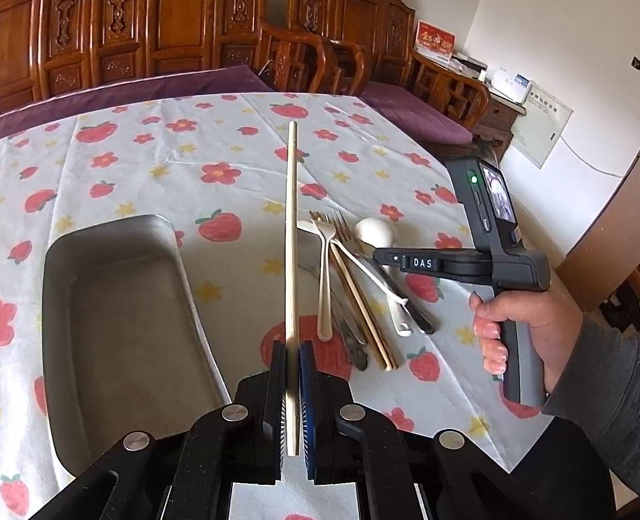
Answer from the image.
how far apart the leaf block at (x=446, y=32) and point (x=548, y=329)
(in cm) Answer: No leaf block in this image.
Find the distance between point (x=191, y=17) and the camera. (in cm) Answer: 88.7 cm.
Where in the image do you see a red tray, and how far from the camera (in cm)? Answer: No red tray in this image.
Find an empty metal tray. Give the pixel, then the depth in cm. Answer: (x=57, y=281), 20.7 cm
